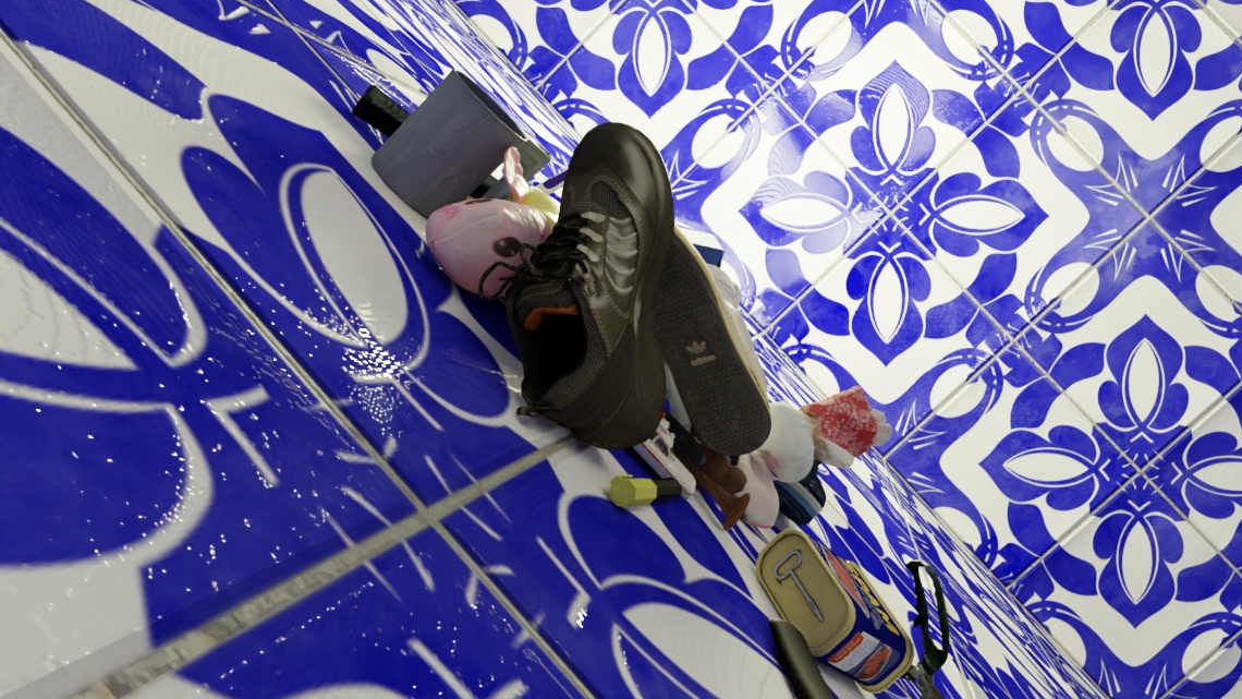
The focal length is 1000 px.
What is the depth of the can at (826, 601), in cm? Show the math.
Opposite edges: (774, 536), (895, 682)
Physical size across the view ≈ 15.1 cm
Size in the image = sqrt((895 - 774)^2 + (682 - 536)^2) = 190 px
Distance from the camera = focal length * physical size / size in the image = 1000 * 15.1 / 190 = 79.5 cm
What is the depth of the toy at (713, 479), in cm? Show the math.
Opposite edges: (667, 414), (738, 521)
Physical size across the view ≈ 11.0 cm
Size in the image = sqrt((738 - 667)^2 + (521 - 414)^2) = 128 px
Distance from the camera = focal length * physical size / size in the image = 1000 * 11.0 / 128 = 85.9 cm
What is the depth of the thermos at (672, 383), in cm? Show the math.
Opposite edges: (718, 268), (679, 422)
Physical size across the view ≈ 15.8 cm
Size in the image = sqrt((718 - 679)^2 + (422 - 268)^2) = 159 px
Distance from the camera = focal length * physical size / size in the image = 1000 * 15.8 / 159 = 99.4 cm
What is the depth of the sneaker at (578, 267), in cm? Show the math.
Opposite edges: (606, 122), (592, 446)
Physical size across the view ≈ 22.3 cm
Size in the image = sqrt((606 - 592)^2 + (446 - 122)^2) = 324 px
Distance from the camera = focal length * physical size / size in the image = 1000 * 22.3 / 324 = 68.8 cm
